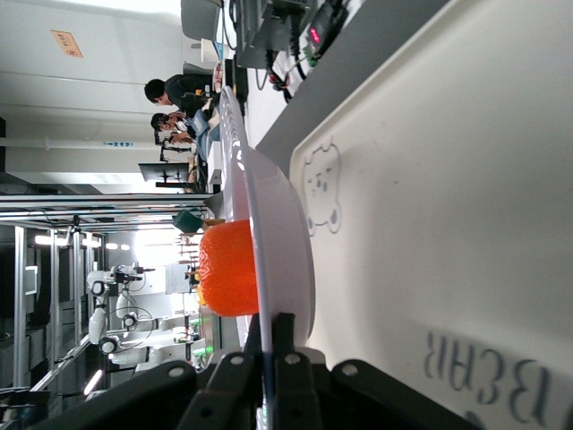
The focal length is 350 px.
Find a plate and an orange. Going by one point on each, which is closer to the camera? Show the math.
Plate: at (260, 194), depth ≈ 16.6 cm
Orange: at (227, 273), depth ≈ 18.8 cm
Depths: 16.6 < 18.8
Closer: plate
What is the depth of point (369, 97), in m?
0.280
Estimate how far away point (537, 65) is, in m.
0.150
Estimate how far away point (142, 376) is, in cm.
10.6
